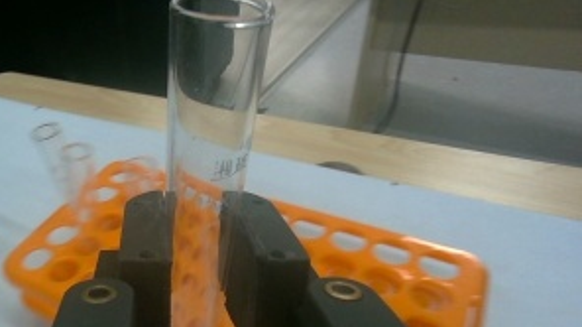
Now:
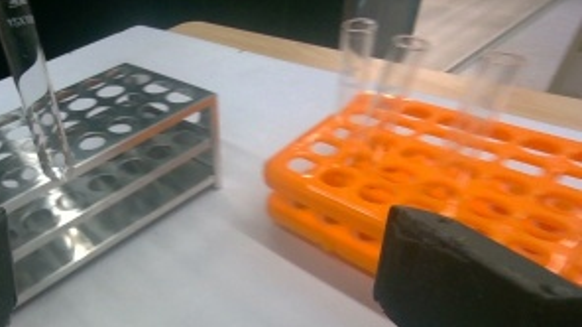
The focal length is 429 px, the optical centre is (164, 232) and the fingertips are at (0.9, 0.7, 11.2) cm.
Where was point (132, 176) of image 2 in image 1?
out of view
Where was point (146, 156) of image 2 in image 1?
out of view
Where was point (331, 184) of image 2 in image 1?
[54, 279]
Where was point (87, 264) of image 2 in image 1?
out of view
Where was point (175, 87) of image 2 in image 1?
out of view
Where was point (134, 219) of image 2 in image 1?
out of view
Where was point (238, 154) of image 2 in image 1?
[16, 230]
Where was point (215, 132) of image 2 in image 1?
out of view
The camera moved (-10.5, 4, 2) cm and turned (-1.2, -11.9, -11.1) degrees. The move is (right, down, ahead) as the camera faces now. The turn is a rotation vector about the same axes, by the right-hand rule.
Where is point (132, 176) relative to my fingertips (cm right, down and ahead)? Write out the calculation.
In image 1: out of view, so can't triangulate
Estimated depth: about 27.0 cm
Right of the camera = (x - centre x) * depth / focal length = (132 - 164) * 27.0 / 429 = -2.0 cm
Down from the camera = (y - centre y) * depth / focal length = (176 - 232) * 27.0 / 429 = -3.5 cm
From the fingertips = (right, down, depth) - fingertips = (-2.0, -3.5, 27.0) - (0.9, 0.7, 11.2) = (-2.9, -4.2, 15.8) cm
Between the fingers? no
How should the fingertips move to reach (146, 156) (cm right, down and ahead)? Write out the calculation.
In image 1: out of view, so can't triangulate
Estimated depth: about 27.6 cm
Right of the camera = (x - centre x) * depth / focal length = (146 - 164) * 27.6 / 429 = -1.2 cm
Down from the camera = (y - centre y) * depth / focal length = (156 - 232) * 27.6 / 429 = -4.9 cm
From the fingertips = (right, down, depth) - fingertips = (-1.2, -4.9, 27.6) - (0.9, 0.7, 11.2) = (-2.1, -5.6, 16.4) cm
Between the fingers? no
